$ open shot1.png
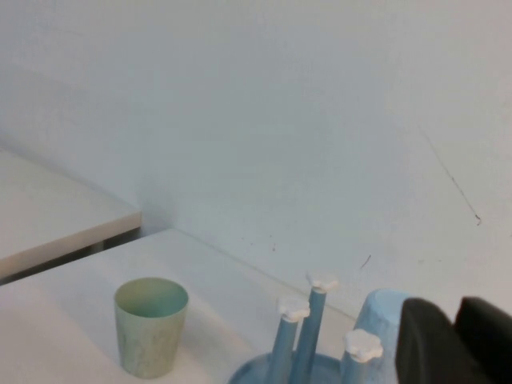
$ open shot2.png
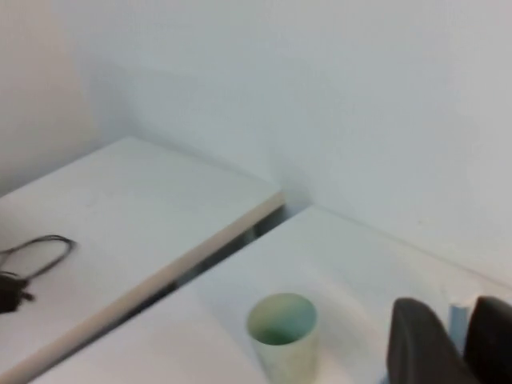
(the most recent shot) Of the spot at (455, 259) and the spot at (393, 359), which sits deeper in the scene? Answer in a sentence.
I think the spot at (455, 259).
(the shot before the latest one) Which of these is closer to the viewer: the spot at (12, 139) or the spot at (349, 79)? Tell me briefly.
Closer: the spot at (349, 79)
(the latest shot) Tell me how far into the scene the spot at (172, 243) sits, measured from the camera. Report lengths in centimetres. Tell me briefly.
86.3 centimetres from the camera.
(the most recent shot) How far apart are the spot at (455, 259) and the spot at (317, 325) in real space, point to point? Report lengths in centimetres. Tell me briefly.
Roughly 27.2 centimetres.
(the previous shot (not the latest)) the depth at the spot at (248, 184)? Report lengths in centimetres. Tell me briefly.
About 75.7 centimetres.
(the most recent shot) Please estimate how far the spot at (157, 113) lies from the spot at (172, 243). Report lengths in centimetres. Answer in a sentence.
It's about 45.1 centimetres.
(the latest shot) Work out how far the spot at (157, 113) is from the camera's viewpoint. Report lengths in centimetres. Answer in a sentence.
It's 119.4 centimetres away.
